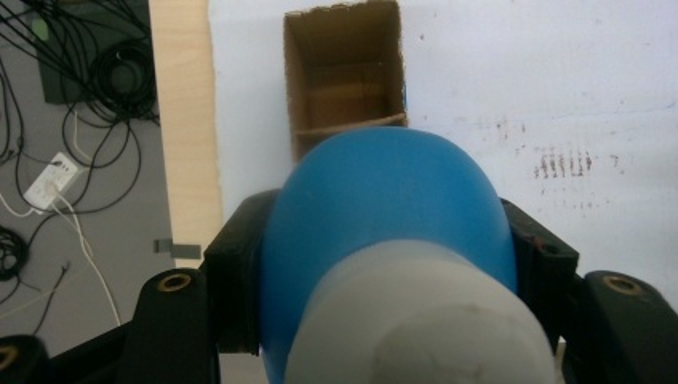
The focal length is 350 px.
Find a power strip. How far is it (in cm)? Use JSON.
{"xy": [53, 181], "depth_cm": 117.0}
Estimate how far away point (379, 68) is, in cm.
44.0
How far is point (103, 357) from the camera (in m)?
0.065
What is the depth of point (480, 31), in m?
0.436
